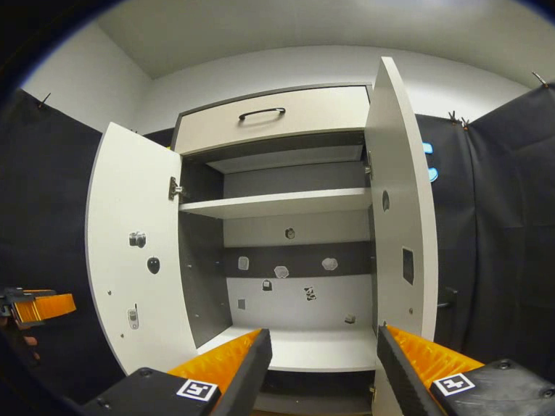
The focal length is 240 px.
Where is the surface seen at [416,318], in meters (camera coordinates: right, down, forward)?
(0.106, 0.099, 0.140)

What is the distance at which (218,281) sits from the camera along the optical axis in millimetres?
583

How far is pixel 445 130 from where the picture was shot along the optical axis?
765 millimetres

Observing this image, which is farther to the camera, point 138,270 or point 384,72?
point 138,270

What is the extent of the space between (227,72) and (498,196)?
161.0 centimetres

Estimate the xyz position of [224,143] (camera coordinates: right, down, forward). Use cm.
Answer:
(-10.0, -13.3, 40.7)

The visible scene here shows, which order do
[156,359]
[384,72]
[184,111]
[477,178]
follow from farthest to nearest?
[477,178], [184,111], [156,359], [384,72]

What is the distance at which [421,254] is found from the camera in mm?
144

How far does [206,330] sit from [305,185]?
489 mm

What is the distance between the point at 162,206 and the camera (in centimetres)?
39.5

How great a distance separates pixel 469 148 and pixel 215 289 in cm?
113.8

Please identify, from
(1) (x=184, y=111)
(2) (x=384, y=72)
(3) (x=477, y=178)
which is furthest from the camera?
(3) (x=477, y=178)

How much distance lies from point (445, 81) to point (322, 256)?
1.309m

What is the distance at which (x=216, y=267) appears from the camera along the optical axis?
581mm

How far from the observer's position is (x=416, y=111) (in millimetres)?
828

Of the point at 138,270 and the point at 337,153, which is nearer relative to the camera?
the point at 138,270

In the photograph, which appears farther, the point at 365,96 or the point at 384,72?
the point at 365,96

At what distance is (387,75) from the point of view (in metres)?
0.179

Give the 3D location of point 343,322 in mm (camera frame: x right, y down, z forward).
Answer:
(169, 355, 543)

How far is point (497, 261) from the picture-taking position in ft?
1.802

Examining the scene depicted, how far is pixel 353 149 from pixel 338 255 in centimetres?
30.7

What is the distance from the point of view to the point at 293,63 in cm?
112.4

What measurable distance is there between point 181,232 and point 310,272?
1.139ft
